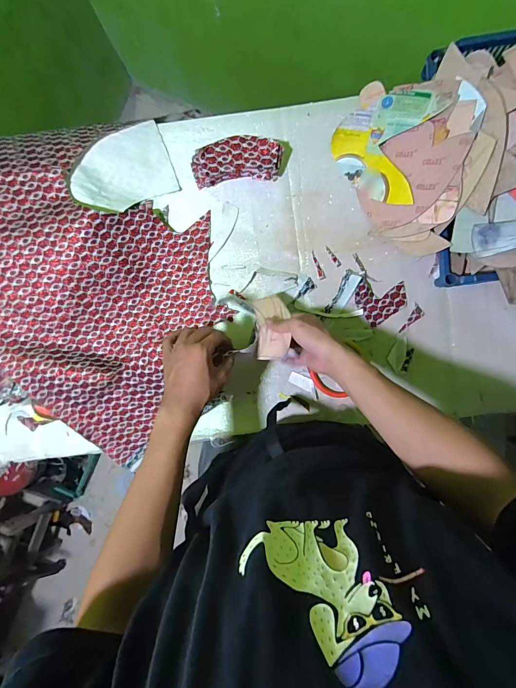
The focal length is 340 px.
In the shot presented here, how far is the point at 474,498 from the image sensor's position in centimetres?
34.1

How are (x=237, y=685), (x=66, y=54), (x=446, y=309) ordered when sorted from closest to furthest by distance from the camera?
(x=237, y=685), (x=446, y=309), (x=66, y=54)

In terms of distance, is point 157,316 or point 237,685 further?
point 157,316

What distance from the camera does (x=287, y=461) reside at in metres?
0.42

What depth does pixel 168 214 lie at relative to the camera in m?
0.64

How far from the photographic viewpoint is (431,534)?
0.27 metres

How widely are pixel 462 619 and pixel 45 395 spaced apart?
64.2 cm

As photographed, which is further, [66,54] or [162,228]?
[66,54]

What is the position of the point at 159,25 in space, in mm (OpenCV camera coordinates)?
(-283, -916, 991)

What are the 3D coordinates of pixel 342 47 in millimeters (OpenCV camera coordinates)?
(210, -737, 856)

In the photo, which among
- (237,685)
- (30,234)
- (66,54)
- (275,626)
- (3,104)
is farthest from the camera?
(66,54)

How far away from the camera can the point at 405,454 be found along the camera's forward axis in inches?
16.63

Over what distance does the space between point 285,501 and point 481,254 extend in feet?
1.56

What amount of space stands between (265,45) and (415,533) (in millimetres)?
1148

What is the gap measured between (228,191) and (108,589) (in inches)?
24.02

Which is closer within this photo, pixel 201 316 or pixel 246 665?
pixel 246 665

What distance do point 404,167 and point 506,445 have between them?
1354 millimetres

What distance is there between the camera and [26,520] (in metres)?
1.24

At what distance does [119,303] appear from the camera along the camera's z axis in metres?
0.64

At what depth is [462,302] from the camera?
2.103 ft

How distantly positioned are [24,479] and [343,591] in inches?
57.34

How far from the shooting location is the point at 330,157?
2.049ft

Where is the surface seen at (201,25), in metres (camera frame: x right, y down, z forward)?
(-0.154, -0.866, 0.935)
